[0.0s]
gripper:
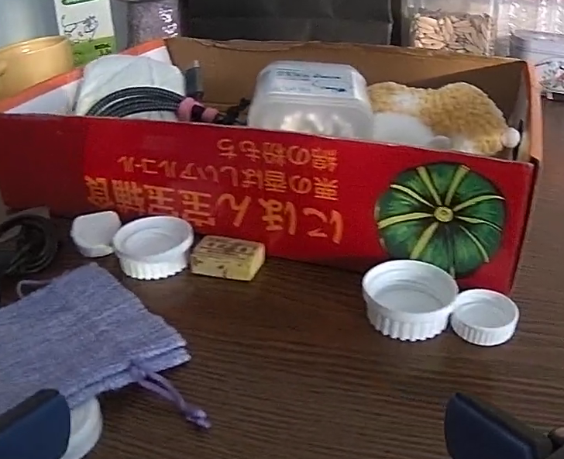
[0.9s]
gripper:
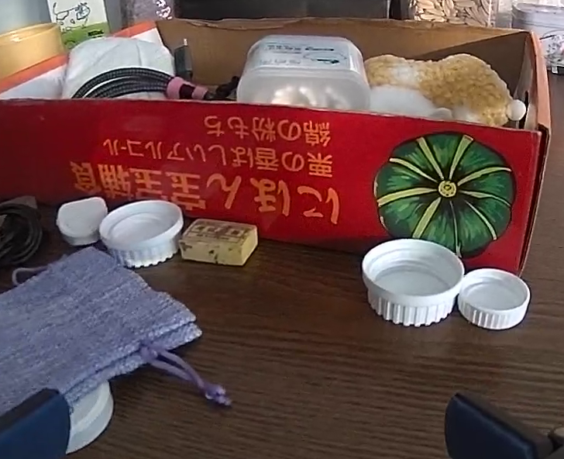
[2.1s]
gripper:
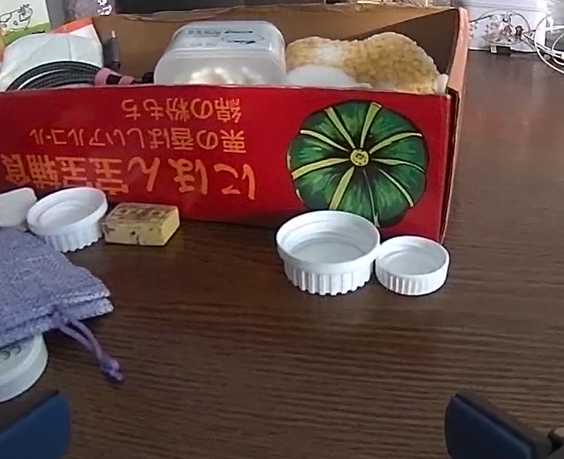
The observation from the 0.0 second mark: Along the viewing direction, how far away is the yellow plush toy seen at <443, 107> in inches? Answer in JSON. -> {"value_in": 13.8}
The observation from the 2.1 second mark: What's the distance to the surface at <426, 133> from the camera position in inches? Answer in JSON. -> {"value_in": 8.7}
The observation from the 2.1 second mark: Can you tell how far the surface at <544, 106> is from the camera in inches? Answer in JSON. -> {"value_in": 16.5}
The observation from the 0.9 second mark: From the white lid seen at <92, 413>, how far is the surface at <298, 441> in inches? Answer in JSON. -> {"value_in": 2.8}
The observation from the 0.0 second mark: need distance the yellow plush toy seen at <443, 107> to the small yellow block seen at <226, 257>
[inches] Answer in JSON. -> {"value_in": 6.8}
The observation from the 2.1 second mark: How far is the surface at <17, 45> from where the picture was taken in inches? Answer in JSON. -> {"value_in": 14.5}
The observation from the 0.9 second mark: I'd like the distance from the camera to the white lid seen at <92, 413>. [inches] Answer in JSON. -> {"value_in": 7.2}
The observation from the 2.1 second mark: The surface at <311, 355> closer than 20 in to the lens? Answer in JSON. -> {"value": true}
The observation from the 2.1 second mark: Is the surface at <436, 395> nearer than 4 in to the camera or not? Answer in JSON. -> {"value": false}
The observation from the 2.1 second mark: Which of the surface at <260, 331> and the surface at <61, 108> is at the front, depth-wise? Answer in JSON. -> {"value": "surface at <260, 331>"}
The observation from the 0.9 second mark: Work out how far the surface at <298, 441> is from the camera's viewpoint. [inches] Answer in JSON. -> {"value_in": 7.0}
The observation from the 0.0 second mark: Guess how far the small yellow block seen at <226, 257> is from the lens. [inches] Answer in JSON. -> {"value_in": 11.1}
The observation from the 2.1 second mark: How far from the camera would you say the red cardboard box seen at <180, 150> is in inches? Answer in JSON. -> {"value_in": 10.3}
